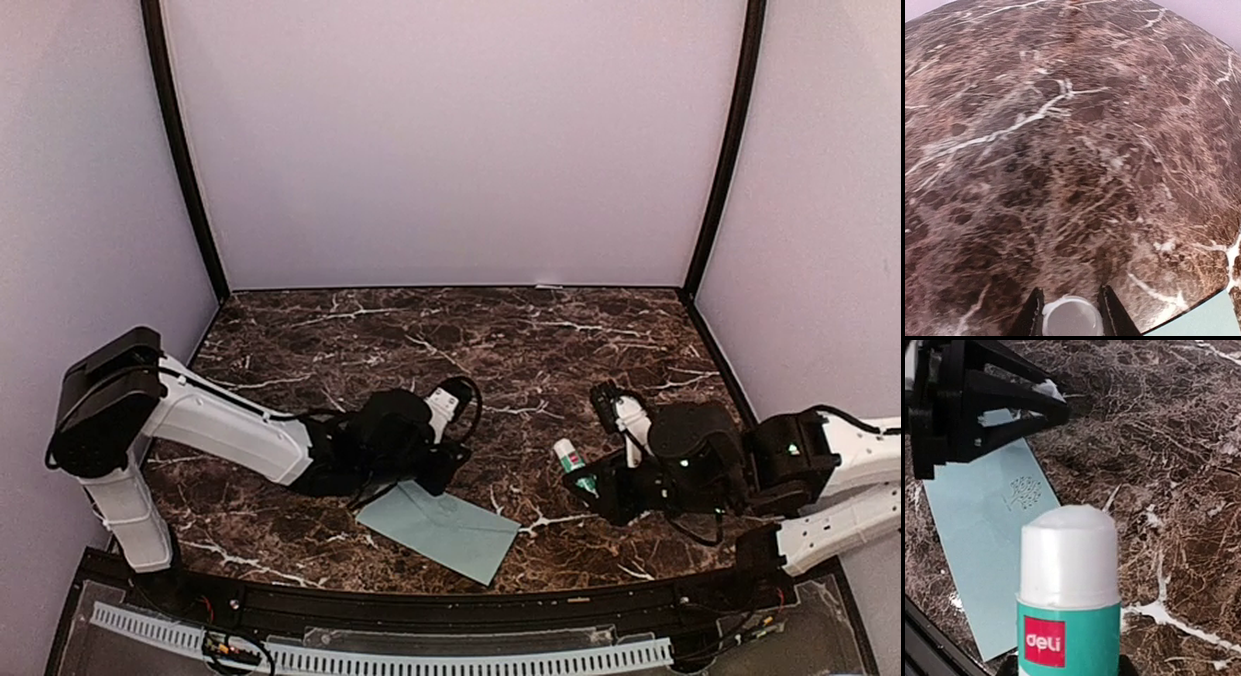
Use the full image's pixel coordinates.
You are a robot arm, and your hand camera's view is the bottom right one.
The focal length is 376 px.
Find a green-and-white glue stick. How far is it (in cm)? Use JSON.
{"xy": [1068, 612], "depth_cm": 7.0}
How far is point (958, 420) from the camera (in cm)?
21.1
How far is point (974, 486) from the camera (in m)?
0.329
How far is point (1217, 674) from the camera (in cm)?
21.0
